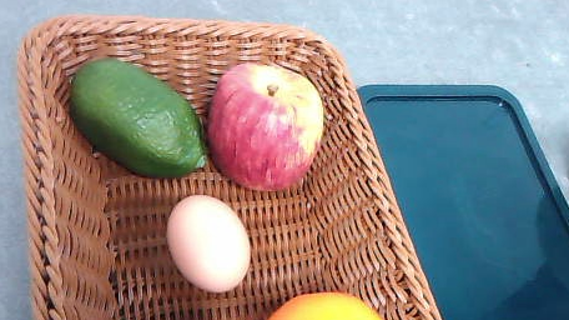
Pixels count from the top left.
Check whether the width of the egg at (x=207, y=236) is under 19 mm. No
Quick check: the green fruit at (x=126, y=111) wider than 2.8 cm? Yes
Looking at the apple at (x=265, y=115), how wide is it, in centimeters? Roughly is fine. Approximately 7 cm
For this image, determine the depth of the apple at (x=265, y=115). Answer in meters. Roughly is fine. Approximately 0.32 m
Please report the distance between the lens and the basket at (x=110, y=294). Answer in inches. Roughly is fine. Approximately 12 in
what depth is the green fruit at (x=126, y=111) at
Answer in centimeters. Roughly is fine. Approximately 32 cm
